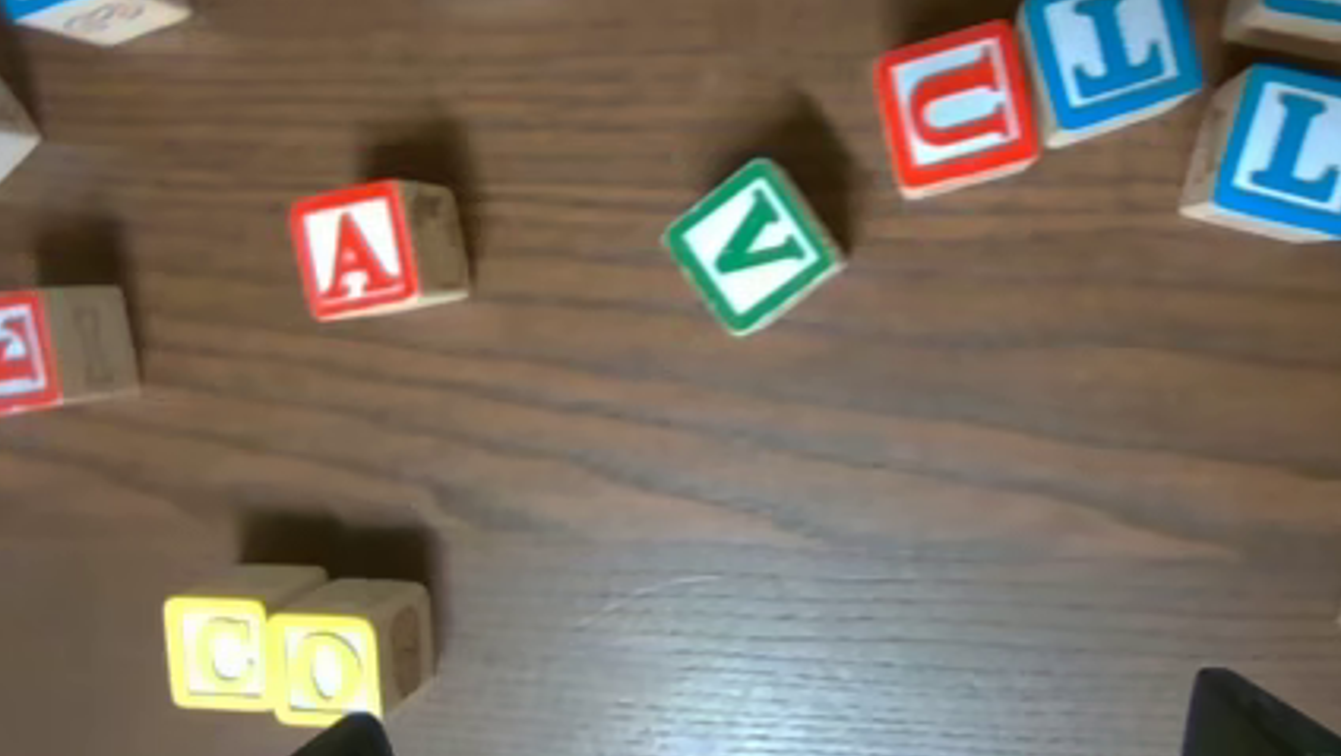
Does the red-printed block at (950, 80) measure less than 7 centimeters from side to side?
Yep.
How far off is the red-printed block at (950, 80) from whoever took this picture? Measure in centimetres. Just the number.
21.8
